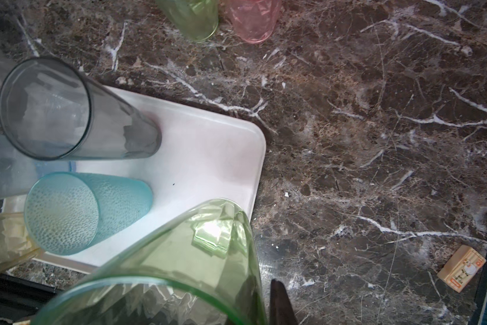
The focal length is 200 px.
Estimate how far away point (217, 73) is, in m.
0.306
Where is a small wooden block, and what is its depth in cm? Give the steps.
Pixel: (461, 269)
Edge pixels: (447, 284), (476, 250)
Size in pixels = sqrt((476 - 447)^2 + (284 - 250)^2) = 45 px
Physical size ≈ 6.2 cm
Depth = focal length * physical size / size in pixels = 200 * 6.2 / 45 = 27.6 cm
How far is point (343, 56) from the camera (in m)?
0.299
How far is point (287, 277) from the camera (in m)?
0.312
